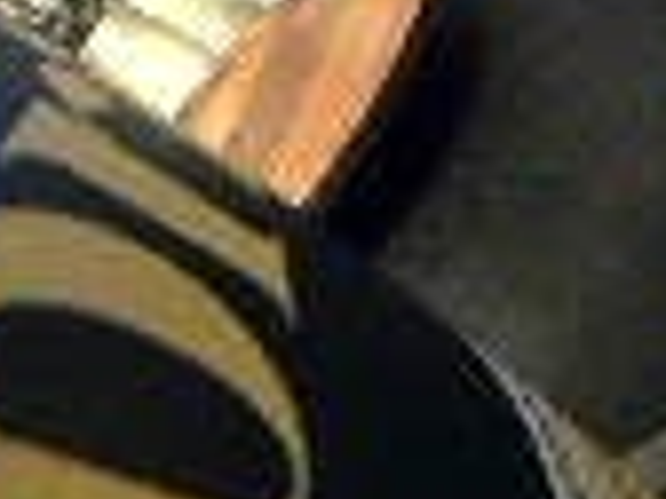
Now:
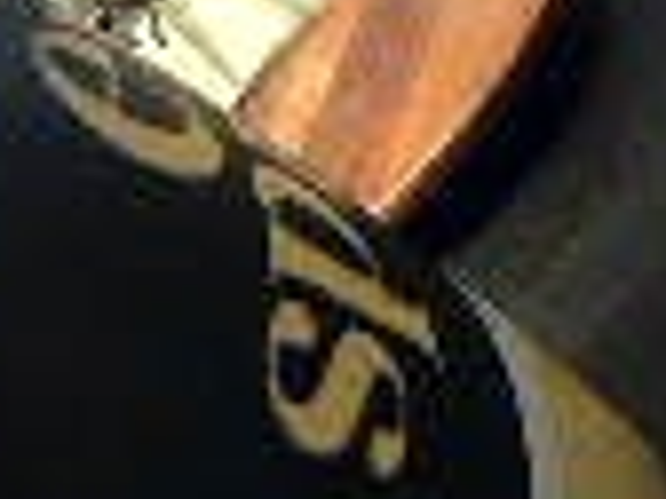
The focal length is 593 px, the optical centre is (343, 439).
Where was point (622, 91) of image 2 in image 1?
[489, 126]
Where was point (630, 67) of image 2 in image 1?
[498, 101]
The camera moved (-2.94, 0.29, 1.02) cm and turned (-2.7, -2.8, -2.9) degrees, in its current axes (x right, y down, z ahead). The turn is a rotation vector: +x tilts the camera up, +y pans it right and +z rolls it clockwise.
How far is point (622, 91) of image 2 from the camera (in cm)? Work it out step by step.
Match in image 1: (489, 126)
Lens distortion: too large to triangulate
Depth ≈ 17.7 cm
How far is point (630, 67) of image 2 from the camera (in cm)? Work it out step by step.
Match in image 1: (498, 101)
Lens distortion: too large to triangulate
Depth ≈ 17.6 cm
